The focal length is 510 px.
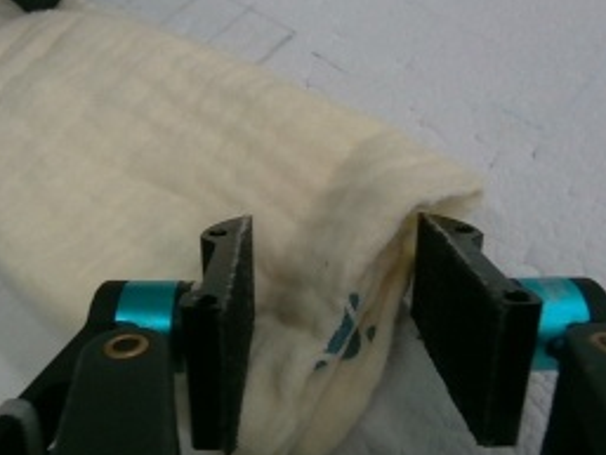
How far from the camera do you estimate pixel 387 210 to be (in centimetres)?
10.0

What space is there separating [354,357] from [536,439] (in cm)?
3.7

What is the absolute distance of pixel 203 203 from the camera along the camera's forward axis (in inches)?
4.66

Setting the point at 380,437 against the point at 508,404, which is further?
the point at 380,437

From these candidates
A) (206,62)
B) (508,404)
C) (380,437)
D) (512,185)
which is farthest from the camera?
(206,62)

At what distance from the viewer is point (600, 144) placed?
4.86 inches

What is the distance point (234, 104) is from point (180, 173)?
0.023 metres

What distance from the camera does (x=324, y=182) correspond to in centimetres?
11.4

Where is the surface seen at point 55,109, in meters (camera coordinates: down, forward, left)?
(-0.032, 0.138, 0.068)

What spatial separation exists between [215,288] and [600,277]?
81 mm

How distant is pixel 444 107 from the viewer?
13.5cm

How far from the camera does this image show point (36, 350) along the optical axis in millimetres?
109

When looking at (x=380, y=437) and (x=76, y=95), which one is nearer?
(x=380, y=437)

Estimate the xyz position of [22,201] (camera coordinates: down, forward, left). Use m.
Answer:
(-0.006, 0.123, 0.069)

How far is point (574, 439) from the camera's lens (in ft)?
0.209

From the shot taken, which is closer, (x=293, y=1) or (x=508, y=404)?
(x=508, y=404)

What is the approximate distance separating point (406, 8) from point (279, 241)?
0.090 metres

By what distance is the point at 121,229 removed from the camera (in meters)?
0.116

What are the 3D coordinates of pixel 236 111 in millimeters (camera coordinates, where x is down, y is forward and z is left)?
(-29, 130, 17)

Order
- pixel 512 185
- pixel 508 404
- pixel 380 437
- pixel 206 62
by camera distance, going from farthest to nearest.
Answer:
1. pixel 206 62
2. pixel 512 185
3. pixel 380 437
4. pixel 508 404

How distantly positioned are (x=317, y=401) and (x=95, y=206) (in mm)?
72

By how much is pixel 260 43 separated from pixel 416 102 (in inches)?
2.03

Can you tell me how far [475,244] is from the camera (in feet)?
0.279
